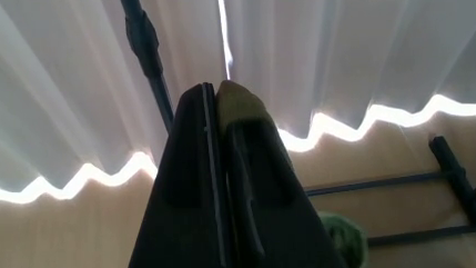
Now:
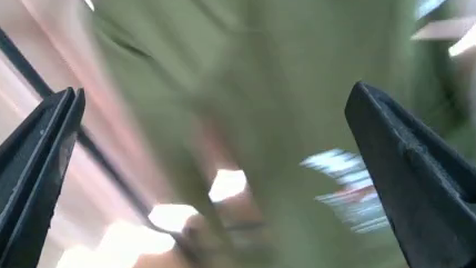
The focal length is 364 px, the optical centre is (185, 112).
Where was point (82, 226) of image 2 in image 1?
[96, 140]
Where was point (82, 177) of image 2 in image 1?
[115, 94]
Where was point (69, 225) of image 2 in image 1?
[83, 135]
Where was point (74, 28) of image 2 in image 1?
out of view
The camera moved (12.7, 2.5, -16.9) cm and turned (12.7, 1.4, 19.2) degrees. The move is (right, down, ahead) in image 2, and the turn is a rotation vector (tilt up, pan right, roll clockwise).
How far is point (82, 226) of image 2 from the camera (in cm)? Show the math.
Same point in image 1: (96, 140)
Lens distortion: small
Without the rotation = (96, 140) rotated by (-12.7, -1.4, -19.2) degrees = (111, 254)
Disparity in x = 111 - 82 = 29 px
Pixels from centre = 111 - 185 = -74 px
Depth = (focal length * move right - pixels from centre * move ahead) / disparity = (364 * 12.7 - (-74) * (-16.9)) / 29 = (4622.8 - 1250.6) / 29 = 3372.2 / 29 = 116.3 cm
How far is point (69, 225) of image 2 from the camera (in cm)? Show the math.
Same point in image 1: (83, 135)
Lens distortion: small
Without the rotation = (83, 135) rotated by (-12.7, -1.4, -19.2) degrees = (96, 254)
Disparity in y = 254 - 225 = 29 px
Pixels from centre = 254 - 112 = 142 px
Depth = (focal length * move down - pixels from centre * move ahead) / disparity = (364 * 2.5 - 142 * (-16.9)) / 29 = (910 - (-2399.8)) / 29 = 3309.8 / 29 = 114.1 cm
